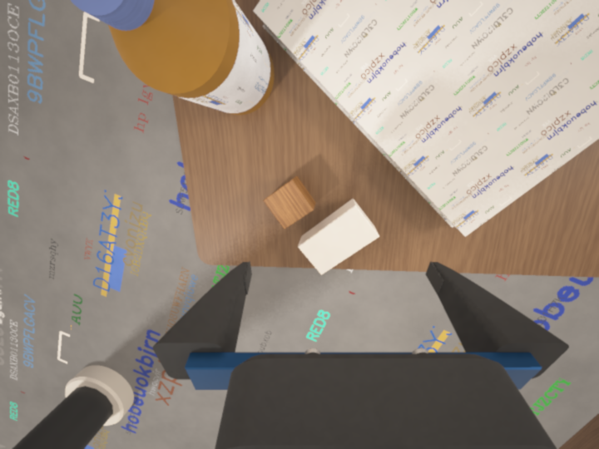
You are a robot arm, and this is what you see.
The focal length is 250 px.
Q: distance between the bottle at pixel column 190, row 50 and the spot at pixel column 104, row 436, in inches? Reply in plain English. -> The distance separating the bottle at pixel column 190, row 50 and the spot at pixel column 104, row 436 is roughly 22.9 in.
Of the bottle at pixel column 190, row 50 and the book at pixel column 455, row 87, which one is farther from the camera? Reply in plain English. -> In terms of distance to the camera, between the book at pixel column 455, row 87 and the bottle at pixel column 190, row 50 the larger belongs to the book.
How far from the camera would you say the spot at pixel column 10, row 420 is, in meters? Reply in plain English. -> Looking through the camera, the spot at pixel column 10, row 420 is about 0.434 m away.
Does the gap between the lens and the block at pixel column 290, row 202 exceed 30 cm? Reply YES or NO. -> NO.
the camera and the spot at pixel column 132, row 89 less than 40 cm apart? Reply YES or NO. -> YES.
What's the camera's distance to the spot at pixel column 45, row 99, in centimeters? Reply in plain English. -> In camera coordinates, the spot at pixel column 45, row 99 has a depth of 26.0 cm.
